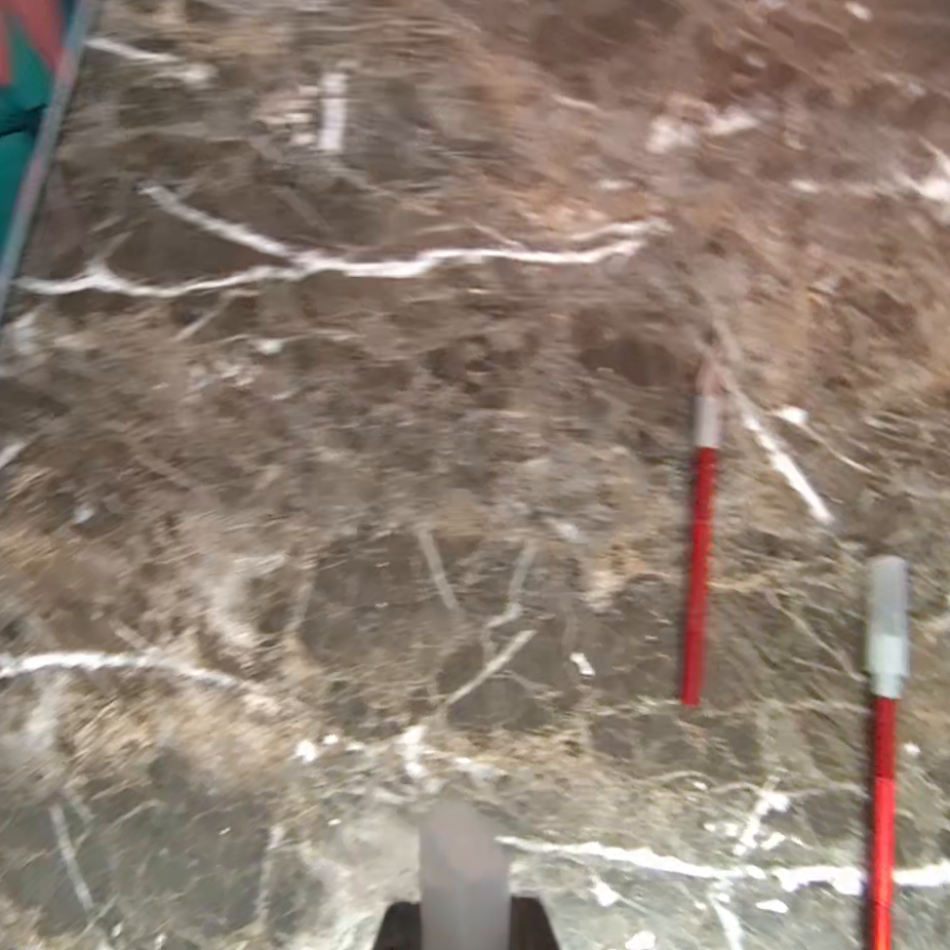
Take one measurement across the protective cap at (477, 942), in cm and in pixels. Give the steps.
Real size ≈ 1.0 cm
Edges: (422, 944), (508, 942)
Apparent size = √((508 − 422)² + (944 − 942)²) = 86 px
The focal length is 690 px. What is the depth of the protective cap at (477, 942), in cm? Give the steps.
Distance = focal length × real size / apparent size = 690 × 1.0 / 86 = 8.0 cm
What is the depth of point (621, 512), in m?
0.279
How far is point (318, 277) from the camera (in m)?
0.308
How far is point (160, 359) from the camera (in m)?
0.310
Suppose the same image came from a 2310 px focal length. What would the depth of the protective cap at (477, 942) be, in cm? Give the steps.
Distance = focal length × real size / apparent size = 2310 × 1.0 / 86 = 26.9 cm
